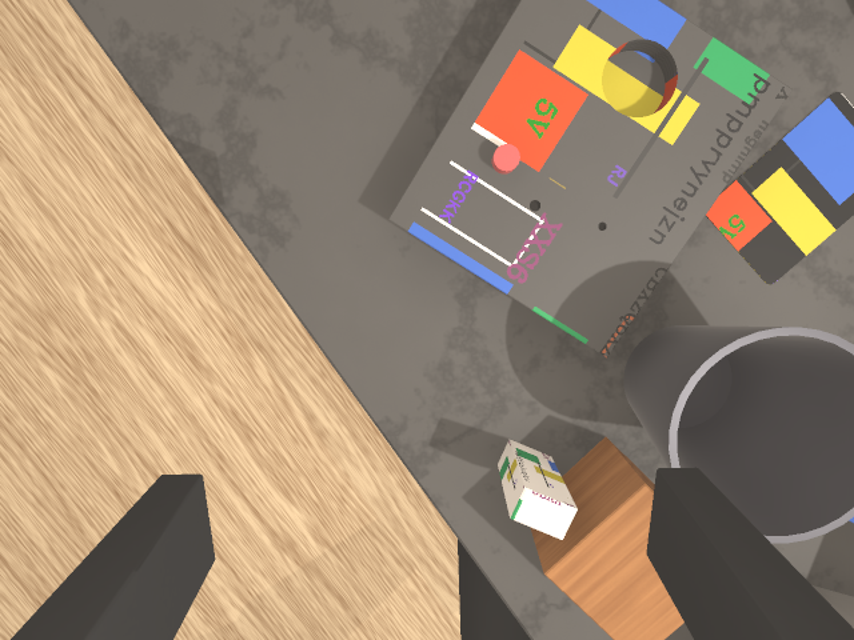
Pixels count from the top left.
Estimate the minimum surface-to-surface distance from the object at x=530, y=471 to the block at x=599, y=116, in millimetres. Roughly 64 mm.
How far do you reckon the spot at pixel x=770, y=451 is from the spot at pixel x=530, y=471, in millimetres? Roughly 108 mm.
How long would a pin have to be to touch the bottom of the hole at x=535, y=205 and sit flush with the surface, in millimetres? Roughly 8 mm.
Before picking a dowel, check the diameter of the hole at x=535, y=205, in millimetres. Roughly 5 mm.
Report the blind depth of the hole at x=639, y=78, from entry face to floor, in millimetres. Roughly 15 mm.
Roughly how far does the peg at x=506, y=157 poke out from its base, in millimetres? Roughly 10 mm.
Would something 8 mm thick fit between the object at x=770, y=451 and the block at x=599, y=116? Yes.
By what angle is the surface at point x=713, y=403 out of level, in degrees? Roughly 1 degree.
